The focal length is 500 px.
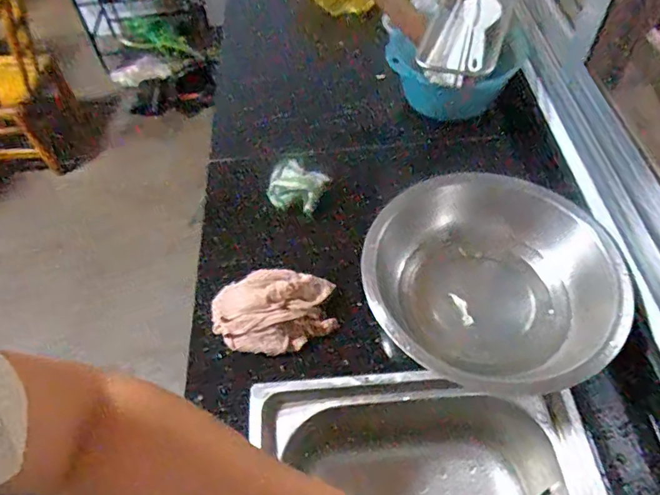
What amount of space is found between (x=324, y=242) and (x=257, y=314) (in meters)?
0.237

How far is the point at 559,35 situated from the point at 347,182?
48.4 centimetres

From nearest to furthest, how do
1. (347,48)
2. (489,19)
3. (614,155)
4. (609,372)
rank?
(609,372) < (614,155) < (489,19) < (347,48)

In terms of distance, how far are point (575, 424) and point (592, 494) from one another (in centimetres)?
7.8

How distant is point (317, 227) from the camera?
834 millimetres

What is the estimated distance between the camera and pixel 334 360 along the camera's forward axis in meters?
0.642

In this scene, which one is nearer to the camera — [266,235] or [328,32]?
[266,235]

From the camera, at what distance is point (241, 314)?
0.660 metres

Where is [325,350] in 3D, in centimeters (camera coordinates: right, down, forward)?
(-0.6, 13.5, 64.7)

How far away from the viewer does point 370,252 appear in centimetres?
67.8

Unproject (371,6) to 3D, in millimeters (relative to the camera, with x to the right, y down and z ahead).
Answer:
(92, -533, 1100)

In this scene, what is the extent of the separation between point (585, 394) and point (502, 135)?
1.268ft

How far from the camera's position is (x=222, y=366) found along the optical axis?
65.8cm

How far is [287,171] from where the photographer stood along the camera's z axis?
2.716 feet

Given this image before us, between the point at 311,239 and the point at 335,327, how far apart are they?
22.1cm

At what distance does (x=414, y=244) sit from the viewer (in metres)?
0.710

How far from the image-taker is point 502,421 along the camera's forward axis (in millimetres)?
733

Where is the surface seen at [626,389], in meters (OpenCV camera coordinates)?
(0.357, 0.170, 0.597)

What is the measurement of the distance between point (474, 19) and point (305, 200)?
0.444 meters

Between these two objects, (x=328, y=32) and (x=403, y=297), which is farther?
(x=328, y=32)

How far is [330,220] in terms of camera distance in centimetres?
83.2

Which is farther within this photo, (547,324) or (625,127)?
(625,127)

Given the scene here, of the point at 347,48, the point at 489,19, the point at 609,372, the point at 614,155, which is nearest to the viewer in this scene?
the point at 609,372
